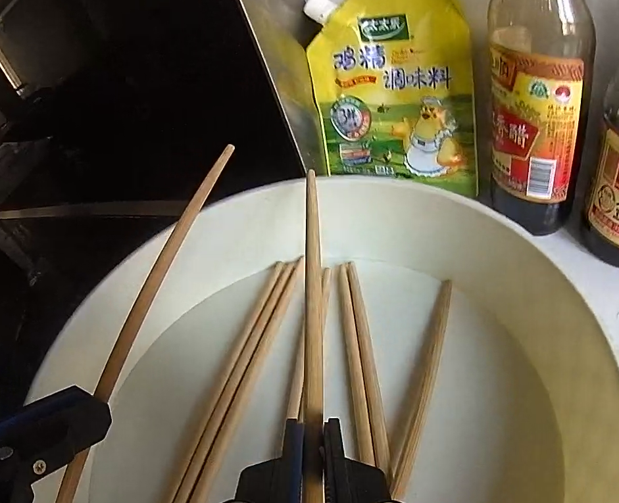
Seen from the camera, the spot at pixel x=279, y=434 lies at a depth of 18.6 cm.
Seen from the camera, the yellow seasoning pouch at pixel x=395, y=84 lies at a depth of 28.5 cm.
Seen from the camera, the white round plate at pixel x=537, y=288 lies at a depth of 16.2 cm.
